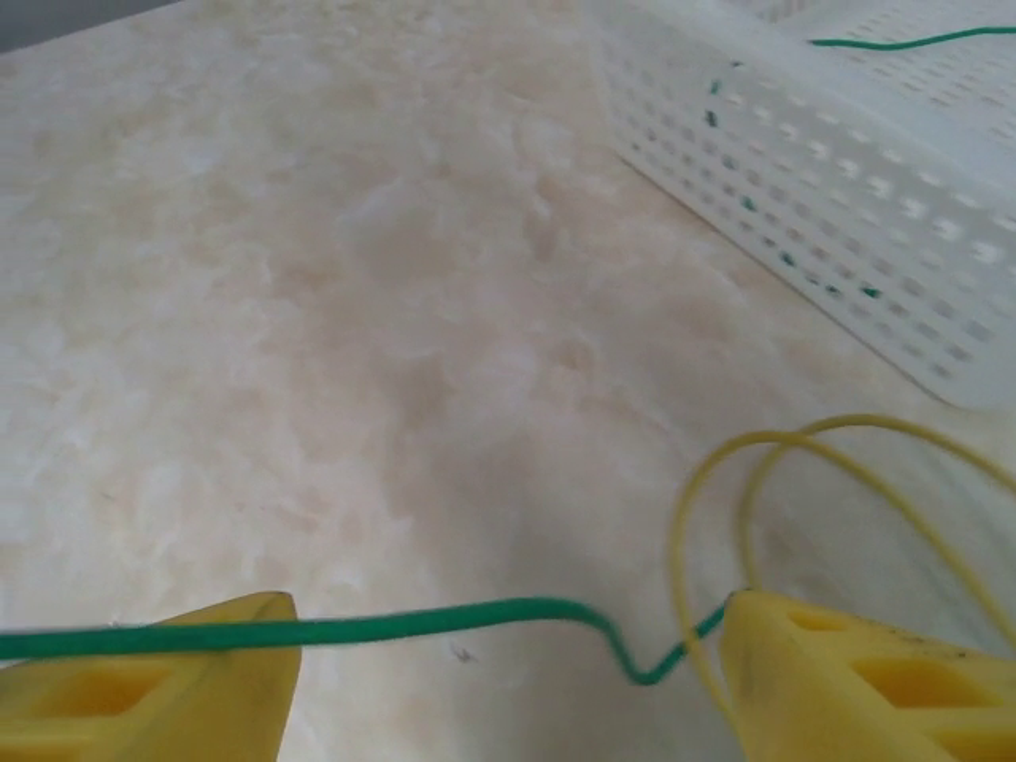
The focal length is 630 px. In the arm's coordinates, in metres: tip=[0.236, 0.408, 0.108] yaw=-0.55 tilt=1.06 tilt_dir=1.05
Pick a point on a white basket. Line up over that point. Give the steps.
White basket: at (854, 167)
Where the gripper would land: (527, 711)
Offset right in the picture ≈ 0.094 m
Offset up in the picture ≈ 0.122 m
Picture right, in the arm's axes = (cos(yaw), sin(yaw)) = (cos(-0.55), sin(-0.55)) = (0.853, -0.523)
Picture up, in the arm's axes = (-sin(yaw), cos(yaw)) = (0.523, 0.853)
Move = offset right * picture right + offset up * picture up = 0.094 * (0.853, -0.523) + 0.122 * (0.523, 0.853) = (0.144, 0.055) m
Goal = tip + move = (0.236, 0.408) + (0.144, 0.055) = (0.380, 0.463) m
Length of the move = sqrt(0.144^2 + 0.055^2) = 0.154 m
Lined up already (within 0.02 m)? 0.154 >= 0.02, so no
